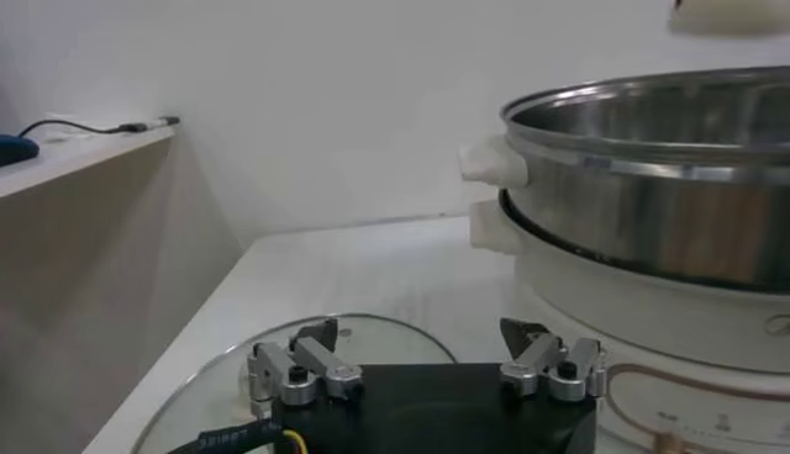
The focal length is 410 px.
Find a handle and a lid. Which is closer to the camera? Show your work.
Handle: pixel (491, 164), depth ≈ 28.6 cm
Lid: pixel (206, 406), depth ≈ 37.3 cm
Depths: 28.6 < 37.3
Closer: handle
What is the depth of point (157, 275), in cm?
77.1
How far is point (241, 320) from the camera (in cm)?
49.4
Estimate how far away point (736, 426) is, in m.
0.231
